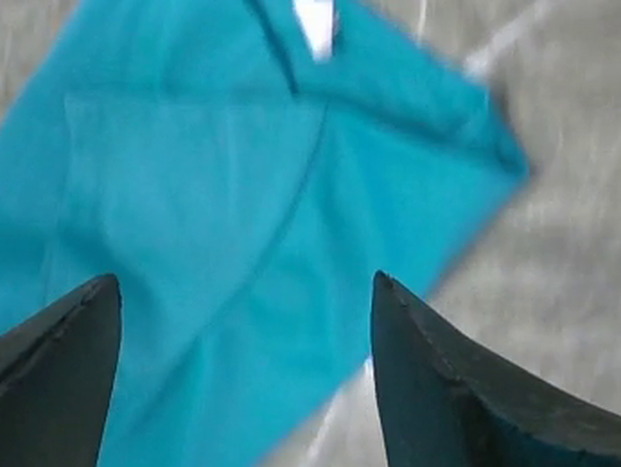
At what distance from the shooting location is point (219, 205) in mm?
324

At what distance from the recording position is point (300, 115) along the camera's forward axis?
31.0 cm

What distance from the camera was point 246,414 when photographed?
339mm

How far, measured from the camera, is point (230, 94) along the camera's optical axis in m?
0.319

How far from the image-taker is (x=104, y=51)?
1.109ft

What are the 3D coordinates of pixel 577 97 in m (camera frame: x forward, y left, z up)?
(0.277, -0.103, 0.053)

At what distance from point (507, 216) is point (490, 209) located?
0.015 meters

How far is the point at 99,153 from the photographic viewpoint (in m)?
0.345

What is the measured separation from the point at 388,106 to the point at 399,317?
0.196 metres

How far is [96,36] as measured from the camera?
0.338 metres

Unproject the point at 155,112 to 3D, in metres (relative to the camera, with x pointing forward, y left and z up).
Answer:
(0.330, 0.074, 0.058)

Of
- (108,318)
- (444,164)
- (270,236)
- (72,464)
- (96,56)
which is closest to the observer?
(72,464)

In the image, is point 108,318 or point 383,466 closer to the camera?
point 108,318

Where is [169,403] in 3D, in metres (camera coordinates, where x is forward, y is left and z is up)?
(0.352, 0.070, -0.084)

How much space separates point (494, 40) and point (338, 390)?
169 millimetres

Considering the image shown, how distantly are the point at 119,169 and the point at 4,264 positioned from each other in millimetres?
100

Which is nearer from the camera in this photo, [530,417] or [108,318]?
[530,417]

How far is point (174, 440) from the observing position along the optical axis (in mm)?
356

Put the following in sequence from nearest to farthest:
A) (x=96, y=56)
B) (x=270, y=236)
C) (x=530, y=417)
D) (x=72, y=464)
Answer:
(x=530, y=417)
(x=72, y=464)
(x=270, y=236)
(x=96, y=56)

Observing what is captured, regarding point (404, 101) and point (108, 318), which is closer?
point (108, 318)

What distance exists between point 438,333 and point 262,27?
232mm

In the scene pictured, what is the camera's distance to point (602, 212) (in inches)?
11.01

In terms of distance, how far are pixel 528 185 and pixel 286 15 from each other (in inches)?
5.01
